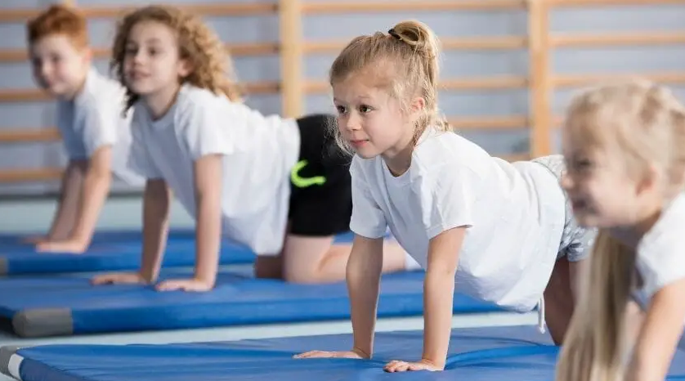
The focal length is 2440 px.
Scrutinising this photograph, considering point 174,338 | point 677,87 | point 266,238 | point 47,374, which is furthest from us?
point 677,87

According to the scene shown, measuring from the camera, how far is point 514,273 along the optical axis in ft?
17.0

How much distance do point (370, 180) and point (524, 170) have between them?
0.42m

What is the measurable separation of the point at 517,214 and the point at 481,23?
33.0 ft

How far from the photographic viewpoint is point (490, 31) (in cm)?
1514

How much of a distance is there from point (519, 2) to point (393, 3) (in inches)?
30.8

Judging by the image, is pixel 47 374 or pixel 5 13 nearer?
pixel 47 374

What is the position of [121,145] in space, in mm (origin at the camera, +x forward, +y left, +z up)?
(9314, 842, 173)

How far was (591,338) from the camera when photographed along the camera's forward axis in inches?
133

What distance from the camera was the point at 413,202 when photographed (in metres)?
4.90

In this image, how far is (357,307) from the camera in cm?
507

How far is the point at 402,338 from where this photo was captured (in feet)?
18.6

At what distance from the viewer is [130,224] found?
462 inches

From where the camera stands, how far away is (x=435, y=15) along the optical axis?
1514 cm

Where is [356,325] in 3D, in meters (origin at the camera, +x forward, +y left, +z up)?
(5.09, -0.03, -0.28)

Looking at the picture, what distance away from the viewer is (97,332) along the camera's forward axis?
638cm

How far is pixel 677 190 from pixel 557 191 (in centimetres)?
196

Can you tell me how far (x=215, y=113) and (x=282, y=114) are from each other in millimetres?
7651

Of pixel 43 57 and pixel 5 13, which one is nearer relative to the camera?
pixel 43 57

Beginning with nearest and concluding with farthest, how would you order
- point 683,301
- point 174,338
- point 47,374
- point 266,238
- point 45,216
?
1. point 683,301
2. point 47,374
3. point 174,338
4. point 266,238
5. point 45,216

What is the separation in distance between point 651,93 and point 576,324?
0.36 metres

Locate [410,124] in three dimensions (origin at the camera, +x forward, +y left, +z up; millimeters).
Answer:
(4850, -135, 131)
